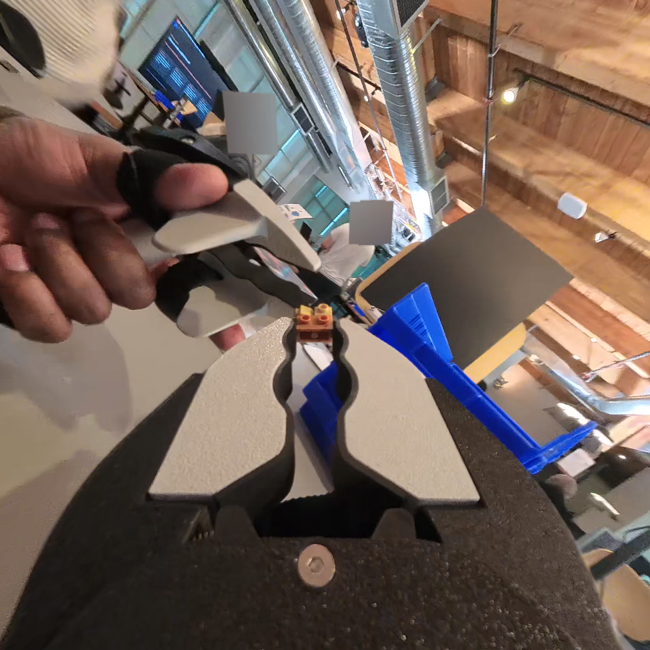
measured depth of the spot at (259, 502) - 6.9 centimeters
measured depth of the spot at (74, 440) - 16.5 centimeters
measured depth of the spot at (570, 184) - 322.6 centimeters
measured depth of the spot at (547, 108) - 320.0 centimeters
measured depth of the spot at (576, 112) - 300.6 centimeters
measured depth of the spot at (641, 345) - 459.4 centimeters
